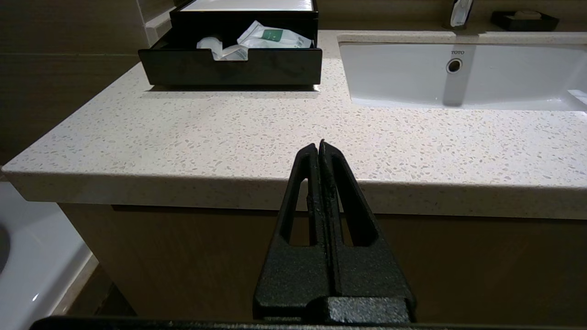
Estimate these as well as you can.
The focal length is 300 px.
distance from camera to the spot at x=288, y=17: 0.432 m
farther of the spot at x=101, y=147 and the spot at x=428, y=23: The spot at x=428, y=23
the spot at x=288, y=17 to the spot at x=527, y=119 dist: 0.331 m
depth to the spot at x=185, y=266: 0.353 m
